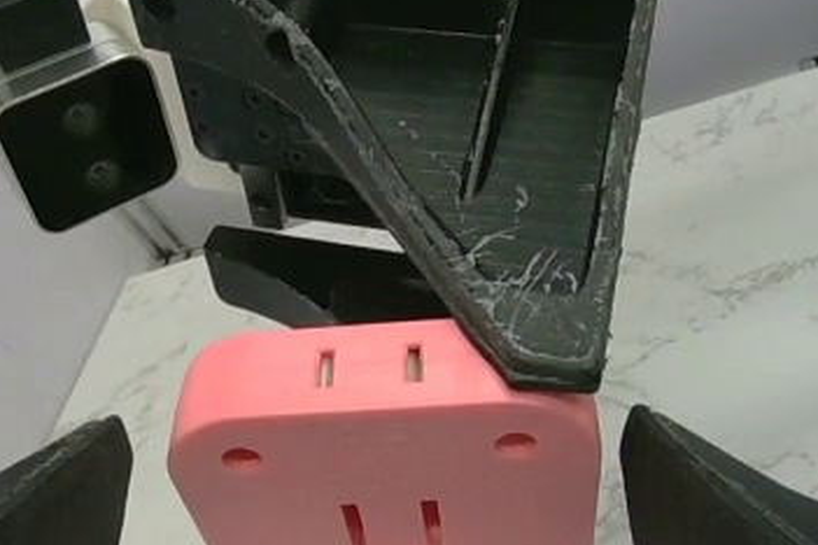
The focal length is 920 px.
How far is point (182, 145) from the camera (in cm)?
24.0
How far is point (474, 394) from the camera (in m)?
0.125
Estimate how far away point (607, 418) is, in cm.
52.7
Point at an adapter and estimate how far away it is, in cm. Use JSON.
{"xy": [383, 473], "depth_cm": 13.5}
